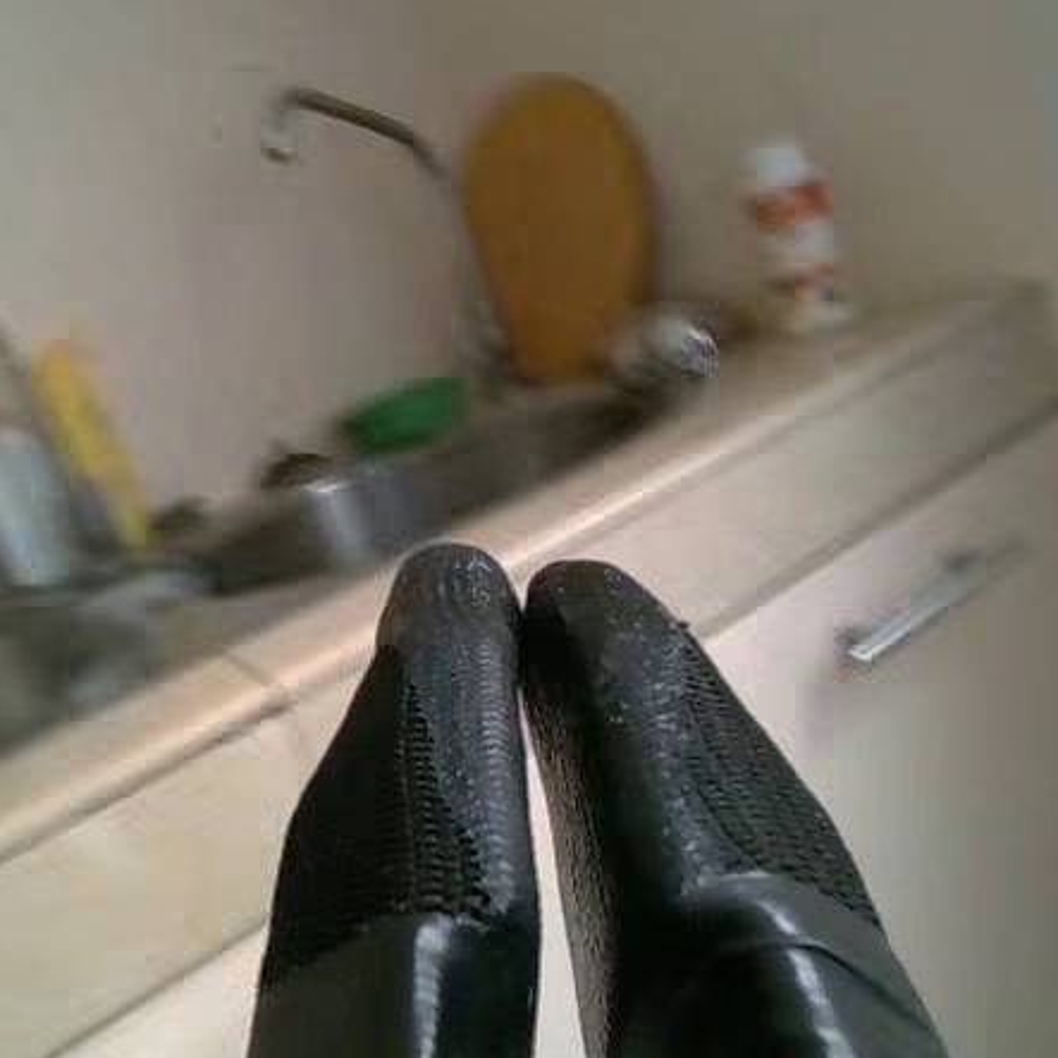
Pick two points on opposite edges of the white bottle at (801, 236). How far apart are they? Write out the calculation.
Physical span ≈ 5.2 cm
Edges: (762, 247), (834, 228)
Span in the image = √((834 − 762)² + (247 − 228)²) = 74 px
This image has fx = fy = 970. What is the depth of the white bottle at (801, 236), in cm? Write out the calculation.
Depth = focal length × physical span ÷ span in the image = 970 × 5.2 ÷ 74 = 68.2 cm
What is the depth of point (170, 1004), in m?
0.370
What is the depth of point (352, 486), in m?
0.899
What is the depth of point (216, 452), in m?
0.944
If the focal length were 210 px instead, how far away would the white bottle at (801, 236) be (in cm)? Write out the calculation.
Depth = focal length × physical span ÷ span in the image = 210 × 5.2 ÷ 74 = 14.8 cm
